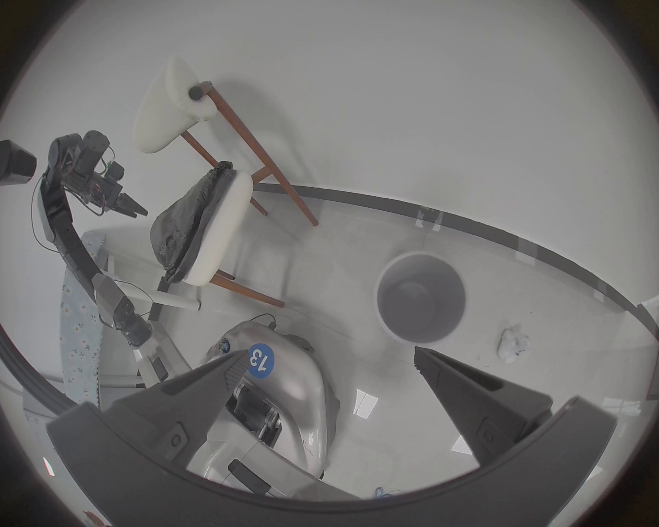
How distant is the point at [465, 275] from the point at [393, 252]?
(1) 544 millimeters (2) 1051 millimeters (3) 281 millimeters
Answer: 3
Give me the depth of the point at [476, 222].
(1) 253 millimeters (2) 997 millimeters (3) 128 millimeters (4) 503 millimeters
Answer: 4
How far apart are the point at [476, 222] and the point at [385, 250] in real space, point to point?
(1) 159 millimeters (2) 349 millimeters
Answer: 2
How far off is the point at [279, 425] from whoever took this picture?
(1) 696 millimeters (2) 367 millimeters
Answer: 2
